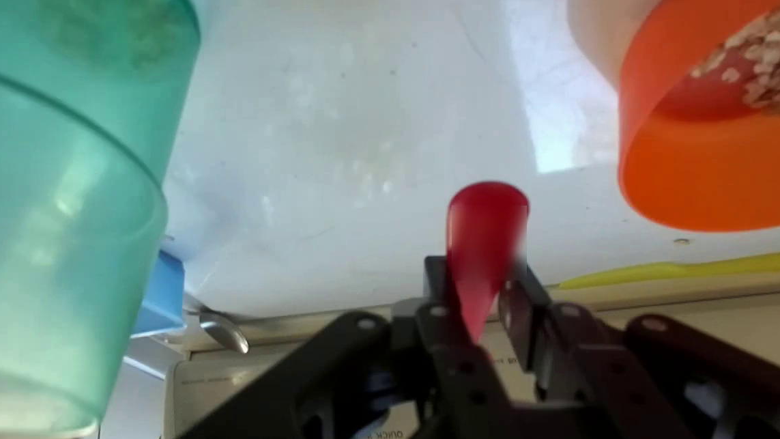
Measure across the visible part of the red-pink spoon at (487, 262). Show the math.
Real span ≈ 2.0 cm
Endpoints: (446, 255), (510, 266)
Apparent span = √((510 - 446)² + (266 - 255)²) = 65 px
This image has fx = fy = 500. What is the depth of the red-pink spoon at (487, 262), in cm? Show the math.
Depth = focal length × real span / apparent span = 500 × 2.0 / 65 = 15.4 cm
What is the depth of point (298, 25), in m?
0.183
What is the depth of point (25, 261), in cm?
10.6
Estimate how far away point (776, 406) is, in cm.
9.4
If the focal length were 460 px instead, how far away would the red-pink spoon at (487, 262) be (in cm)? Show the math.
Depth = focal length × real span / apparent span = 460 × 2.0 / 65 = 14.2 cm
